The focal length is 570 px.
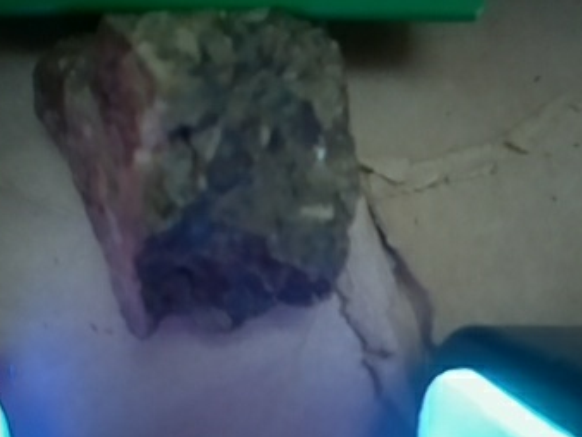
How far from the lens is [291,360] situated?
0.093 metres

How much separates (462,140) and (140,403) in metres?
0.069

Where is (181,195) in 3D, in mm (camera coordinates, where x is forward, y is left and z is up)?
(64, 12, 3)

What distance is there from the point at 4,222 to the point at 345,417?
0.063 metres

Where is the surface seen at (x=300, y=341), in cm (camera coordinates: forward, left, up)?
(9.4, -0.2, -2.0)

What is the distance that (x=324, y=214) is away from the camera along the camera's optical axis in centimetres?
7.4

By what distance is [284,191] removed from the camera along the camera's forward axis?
0.071 m

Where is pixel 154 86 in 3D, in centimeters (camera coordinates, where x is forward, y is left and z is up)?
(6.0, 1.5, 1.4)

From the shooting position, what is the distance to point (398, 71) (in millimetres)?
100

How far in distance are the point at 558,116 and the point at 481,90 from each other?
0.014m

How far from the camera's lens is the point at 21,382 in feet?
0.283

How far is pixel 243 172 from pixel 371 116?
0.039 meters

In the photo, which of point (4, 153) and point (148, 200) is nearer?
point (148, 200)

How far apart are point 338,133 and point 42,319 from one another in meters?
0.055

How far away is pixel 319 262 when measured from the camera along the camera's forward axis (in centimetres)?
7.6

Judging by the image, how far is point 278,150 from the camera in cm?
6.9

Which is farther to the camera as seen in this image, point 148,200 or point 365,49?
point 365,49

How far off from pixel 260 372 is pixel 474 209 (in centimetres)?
4.5

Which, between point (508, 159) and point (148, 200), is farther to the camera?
point (508, 159)

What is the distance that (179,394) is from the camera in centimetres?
9.0

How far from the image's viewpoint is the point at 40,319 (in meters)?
0.087
